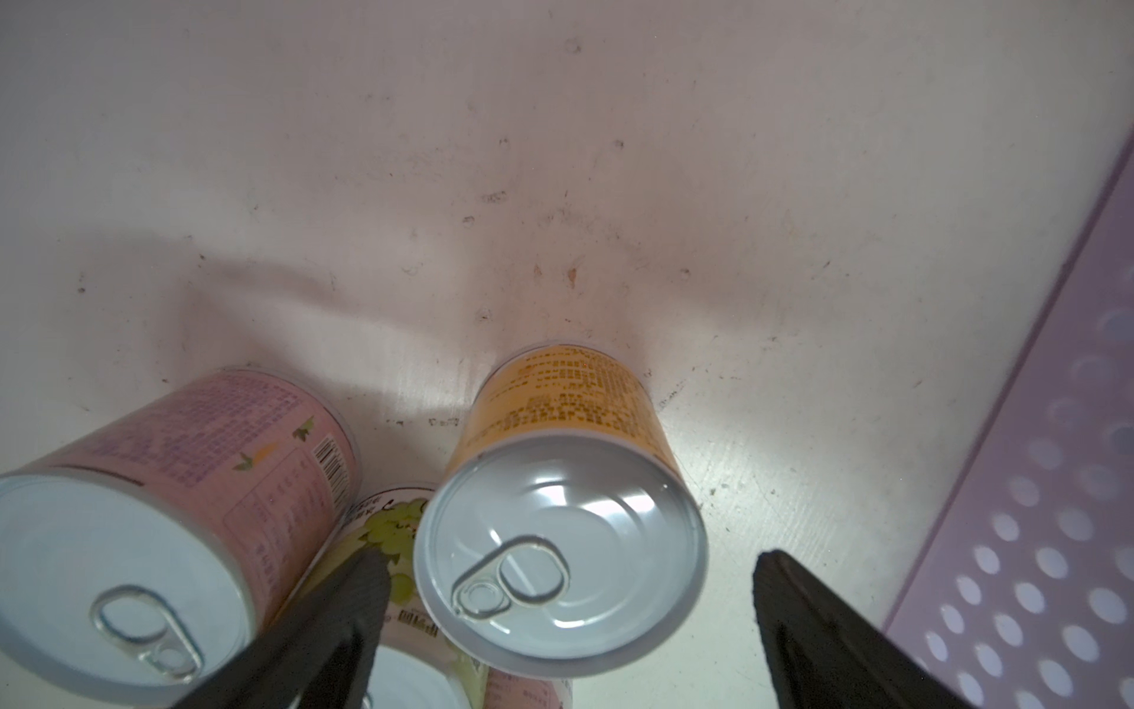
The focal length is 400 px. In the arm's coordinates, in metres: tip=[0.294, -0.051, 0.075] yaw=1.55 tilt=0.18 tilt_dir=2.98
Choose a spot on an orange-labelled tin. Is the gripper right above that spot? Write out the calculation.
Orange-labelled tin: at (561, 546)
Spot straight below the gripper: (567, 552)
Gap right in the picture ≈ -0.001 m
Gap up in the picture ≈ 0.001 m
Picture right, in the arm's axes = (cos(yaw), sin(yaw)) = (cos(1.55), sin(1.55)) = (0.021, 1.000)
Picture up, in the arm's axes = (-sin(yaw), cos(yaw)) = (-1.000, 0.021)
Move = gap right * picture right + gap up * picture up = -0.001 * (0.021, 1.000) + 0.001 * (-1.000, 0.021) = (-0.001, -0.001) m
New position = tip + move = (0.294, -0.051) + (-0.001, -0.001) = (0.293, -0.052) m
Length of the move = sqrt((-0.001)^2 + (-0.001)^2) = 0.001 m
Lined up (within 0.02 m)? 0.001 < 0.02, so yes
